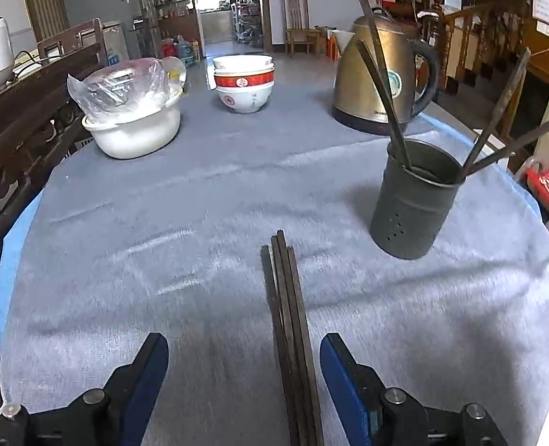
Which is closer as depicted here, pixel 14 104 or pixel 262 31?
pixel 14 104

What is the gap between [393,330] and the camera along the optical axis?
0.752 ft

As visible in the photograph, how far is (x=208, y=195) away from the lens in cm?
36.4

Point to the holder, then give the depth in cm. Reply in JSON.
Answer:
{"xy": [415, 206], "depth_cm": 24.3}

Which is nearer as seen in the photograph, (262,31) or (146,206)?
(146,206)

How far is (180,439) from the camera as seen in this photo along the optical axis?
0.520 ft

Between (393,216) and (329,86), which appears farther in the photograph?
(329,86)

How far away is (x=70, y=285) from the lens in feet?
0.847

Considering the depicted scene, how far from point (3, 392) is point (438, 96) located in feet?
11.294

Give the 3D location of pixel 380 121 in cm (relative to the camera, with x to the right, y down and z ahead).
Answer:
(18.9, -18.2, 48.1)

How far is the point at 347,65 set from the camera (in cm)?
45.8

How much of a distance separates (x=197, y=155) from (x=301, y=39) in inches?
170.23

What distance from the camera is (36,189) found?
421 millimetres

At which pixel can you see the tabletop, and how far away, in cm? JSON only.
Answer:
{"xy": [146, 245], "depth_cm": 30.2}

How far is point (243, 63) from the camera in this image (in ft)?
1.631

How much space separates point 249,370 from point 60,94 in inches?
27.53

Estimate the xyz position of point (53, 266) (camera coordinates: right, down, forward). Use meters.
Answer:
(-0.261, 0.044, 0.276)

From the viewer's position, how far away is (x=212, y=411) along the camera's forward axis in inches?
7.00

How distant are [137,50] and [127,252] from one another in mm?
2733
